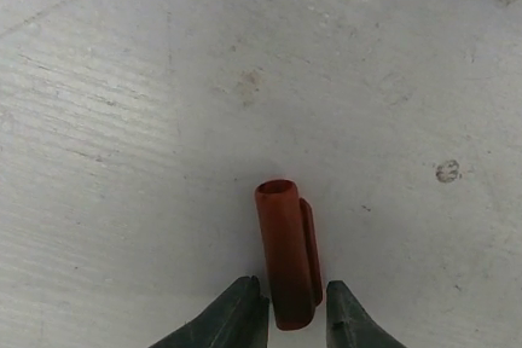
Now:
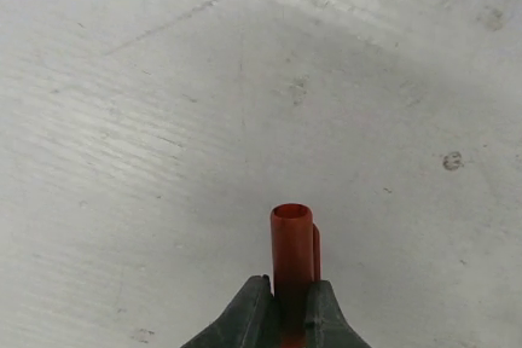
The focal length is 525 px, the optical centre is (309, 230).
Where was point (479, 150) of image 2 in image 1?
[481, 157]
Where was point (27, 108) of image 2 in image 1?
out of view
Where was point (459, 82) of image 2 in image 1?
[459, 73]
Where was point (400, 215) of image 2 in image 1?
[382, 237]
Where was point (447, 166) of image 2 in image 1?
[441, 177]
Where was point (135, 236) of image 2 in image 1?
[53, 269]
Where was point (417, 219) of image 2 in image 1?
[403, 240]
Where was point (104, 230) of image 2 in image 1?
[12, 263]
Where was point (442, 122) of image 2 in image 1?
[436, 124]
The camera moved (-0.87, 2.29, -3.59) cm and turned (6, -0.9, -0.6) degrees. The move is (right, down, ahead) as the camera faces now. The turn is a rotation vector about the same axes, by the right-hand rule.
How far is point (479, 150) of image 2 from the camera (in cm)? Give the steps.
Match in image 1: (481, 157)
Lens distortion: small
With the camera's turn undone = (481, 157) rotated by (-6, 0.9, 0.6) degrees = (489, 214)
Disparity in y = 214 − 150 = 64 px
Pixels from centre = 214 − 230 = -16 px
Depth = (focal length × move down − pixels from centre × move ahead) / disparity = (525 × 2.29 − (-16) × (-3.59)) / 64 = (1202.25 − 57.44) / 64 = 1144.81 / 64 = 17.9 cm
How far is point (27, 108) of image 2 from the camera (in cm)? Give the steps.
Match in image 1: out of view, so can't triangulate
Estimated depth ≈ 15.9 cm
